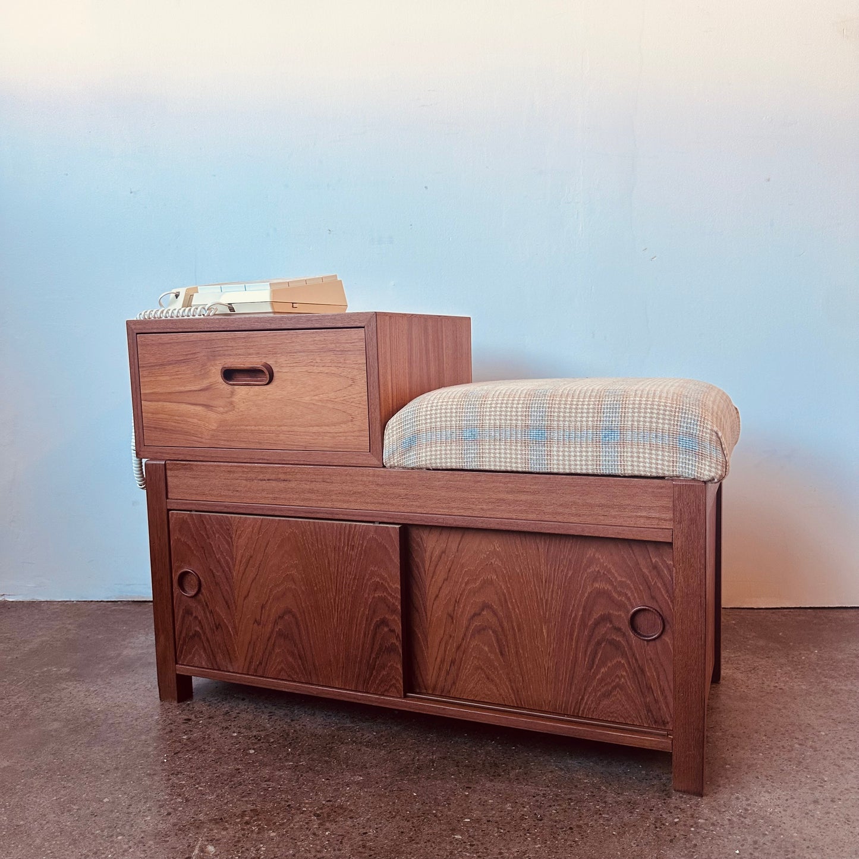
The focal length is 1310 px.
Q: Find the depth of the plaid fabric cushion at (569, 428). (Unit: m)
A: 1.778 m
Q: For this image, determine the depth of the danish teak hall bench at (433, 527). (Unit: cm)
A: 189.3 cm
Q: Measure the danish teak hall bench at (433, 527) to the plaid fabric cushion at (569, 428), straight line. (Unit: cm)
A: 26.1 cm
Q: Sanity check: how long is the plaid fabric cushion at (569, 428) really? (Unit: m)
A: 0.479 m
